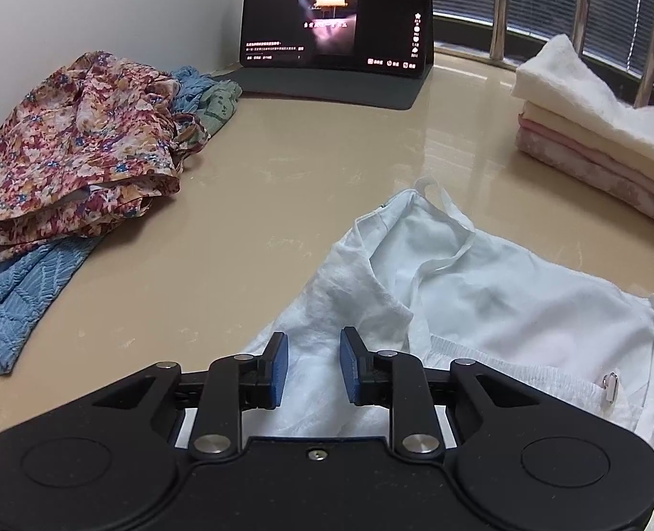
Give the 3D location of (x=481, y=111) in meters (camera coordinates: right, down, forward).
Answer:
(0.173, -0.168, 0.339)

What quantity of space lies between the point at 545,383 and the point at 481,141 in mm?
238

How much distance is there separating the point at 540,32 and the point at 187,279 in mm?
612

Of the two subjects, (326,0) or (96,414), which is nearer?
(96,414)

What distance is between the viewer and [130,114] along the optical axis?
266mm

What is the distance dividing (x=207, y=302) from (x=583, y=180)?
312 mm

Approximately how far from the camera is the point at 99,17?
0.990ft

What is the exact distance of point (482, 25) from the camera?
18.29 inches

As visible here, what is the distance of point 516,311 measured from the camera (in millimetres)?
161

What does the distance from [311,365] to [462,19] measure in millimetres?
641

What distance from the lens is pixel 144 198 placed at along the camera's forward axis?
24.1 cm

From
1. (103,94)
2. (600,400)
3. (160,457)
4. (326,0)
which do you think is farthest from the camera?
(326,0)

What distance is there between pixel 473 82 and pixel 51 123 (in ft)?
1.703

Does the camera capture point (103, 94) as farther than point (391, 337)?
Yes

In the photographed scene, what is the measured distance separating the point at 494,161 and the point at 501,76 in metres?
0.272

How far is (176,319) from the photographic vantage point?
0.188 m

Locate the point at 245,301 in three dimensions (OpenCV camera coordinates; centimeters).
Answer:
(-4.6, 2.0, 19.4)

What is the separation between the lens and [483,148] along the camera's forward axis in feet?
0.943

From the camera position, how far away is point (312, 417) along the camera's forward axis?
0.422ft

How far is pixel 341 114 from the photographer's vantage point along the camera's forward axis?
34.3 centimetres

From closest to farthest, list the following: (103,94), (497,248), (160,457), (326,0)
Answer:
(160,457)
(497,248)
(103,94)
(326,0)

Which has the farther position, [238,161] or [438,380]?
[238,161]

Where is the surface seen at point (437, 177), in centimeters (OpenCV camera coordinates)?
(8.6, -6.7, 26.0)
